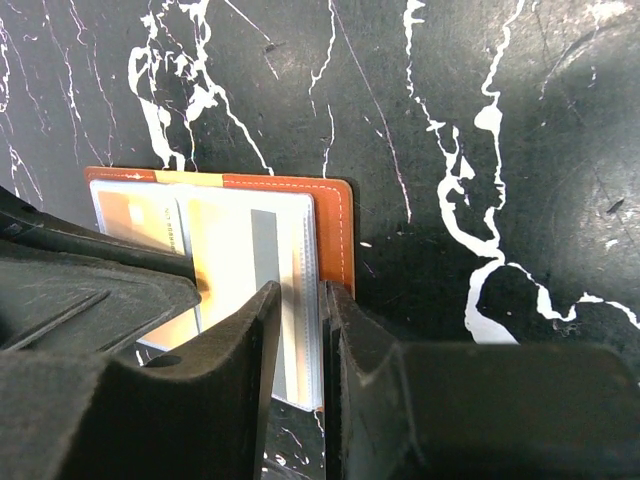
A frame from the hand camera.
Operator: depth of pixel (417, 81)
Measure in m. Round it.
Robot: Its depth is about 0.12 m.
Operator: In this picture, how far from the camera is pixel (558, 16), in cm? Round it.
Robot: Looks like 9 cm.
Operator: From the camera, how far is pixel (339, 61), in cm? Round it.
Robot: Somewhere near 13 cm.
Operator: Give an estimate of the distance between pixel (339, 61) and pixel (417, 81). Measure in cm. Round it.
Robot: They're about 3 cm apart.
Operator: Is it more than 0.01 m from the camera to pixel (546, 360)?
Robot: Yes
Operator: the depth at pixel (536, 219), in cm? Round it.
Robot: Roughly 11 cm.
